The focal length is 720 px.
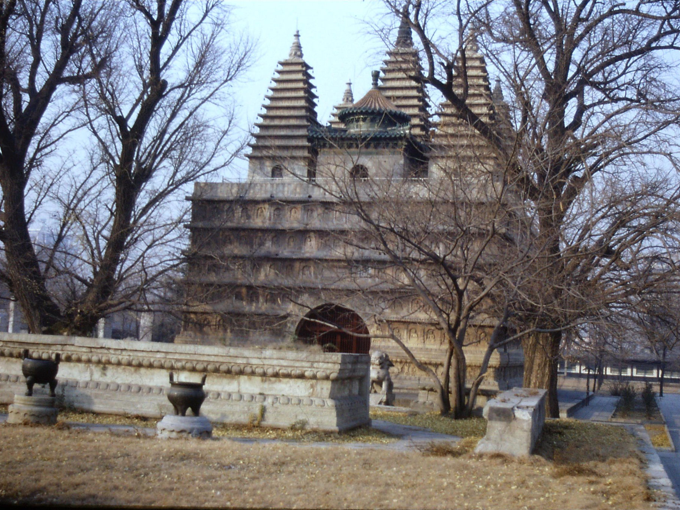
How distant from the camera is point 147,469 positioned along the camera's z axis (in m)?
6.75

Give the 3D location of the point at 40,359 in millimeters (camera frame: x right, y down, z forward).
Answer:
(-4099, 1433, 9878)

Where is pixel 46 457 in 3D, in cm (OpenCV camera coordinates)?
(-285, 197, 699)

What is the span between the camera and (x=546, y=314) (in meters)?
14.6

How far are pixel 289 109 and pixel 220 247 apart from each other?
23.5 metres

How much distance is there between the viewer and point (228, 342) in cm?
2942

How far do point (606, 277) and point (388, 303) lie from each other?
5.57 m

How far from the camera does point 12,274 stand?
18882mm

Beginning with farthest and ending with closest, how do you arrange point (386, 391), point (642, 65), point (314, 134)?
point (314, 134)
point (386, 391)
point (642, 65)

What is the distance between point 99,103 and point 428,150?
32.2 ft

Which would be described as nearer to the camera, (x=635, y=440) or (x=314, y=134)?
(x=635, y=440)

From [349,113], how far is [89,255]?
65.8 feet

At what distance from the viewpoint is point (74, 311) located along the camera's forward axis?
2058 centimetres

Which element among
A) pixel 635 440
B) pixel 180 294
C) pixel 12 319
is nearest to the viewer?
pixel 635 440

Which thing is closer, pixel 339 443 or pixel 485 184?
pixel 339 443

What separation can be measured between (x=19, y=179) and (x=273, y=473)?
1458 cm

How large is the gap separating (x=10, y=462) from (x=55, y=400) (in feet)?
16.8

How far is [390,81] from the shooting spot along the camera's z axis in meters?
47.4

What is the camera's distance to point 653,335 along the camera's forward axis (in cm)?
1421

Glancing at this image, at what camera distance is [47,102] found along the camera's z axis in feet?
62.0

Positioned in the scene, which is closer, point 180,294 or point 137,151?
point 137,151

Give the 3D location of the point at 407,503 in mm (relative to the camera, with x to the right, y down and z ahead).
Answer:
(577, 2124, 6163)

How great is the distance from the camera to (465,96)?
14329 millimetres
